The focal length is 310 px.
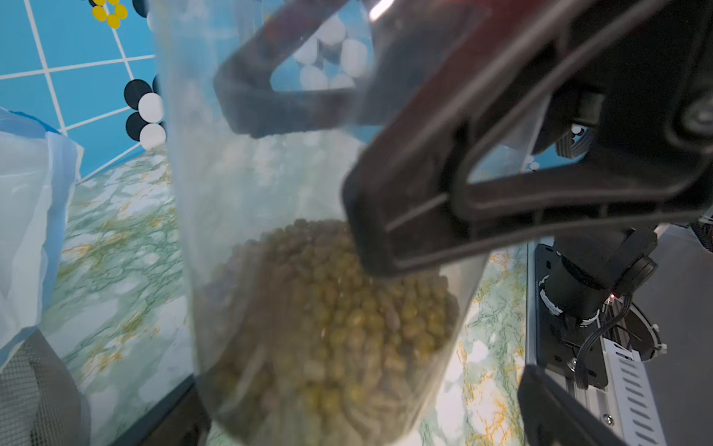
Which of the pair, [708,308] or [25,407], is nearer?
[25,407]

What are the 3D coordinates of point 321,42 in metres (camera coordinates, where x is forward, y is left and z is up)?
(0.105, 0.012, 0.059)

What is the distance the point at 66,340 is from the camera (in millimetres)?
339

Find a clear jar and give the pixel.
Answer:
(325, 233)

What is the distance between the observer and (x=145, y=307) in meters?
0.373

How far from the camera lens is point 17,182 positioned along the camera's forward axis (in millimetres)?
181

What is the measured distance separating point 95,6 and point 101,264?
1.333ft

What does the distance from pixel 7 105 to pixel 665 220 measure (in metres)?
0.706

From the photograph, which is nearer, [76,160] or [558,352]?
[76,160]

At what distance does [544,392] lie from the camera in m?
0.083

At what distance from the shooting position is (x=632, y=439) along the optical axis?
310 mm

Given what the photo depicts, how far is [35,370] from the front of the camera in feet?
0.731

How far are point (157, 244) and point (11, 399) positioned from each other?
269 millimetres

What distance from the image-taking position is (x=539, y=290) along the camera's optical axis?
42.9 cm

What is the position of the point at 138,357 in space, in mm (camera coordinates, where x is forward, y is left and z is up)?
(332, 224, -129)

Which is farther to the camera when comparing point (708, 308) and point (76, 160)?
point (708, 308)

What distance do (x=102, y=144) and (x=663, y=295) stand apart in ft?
3.146

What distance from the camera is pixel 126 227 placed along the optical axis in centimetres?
46.2
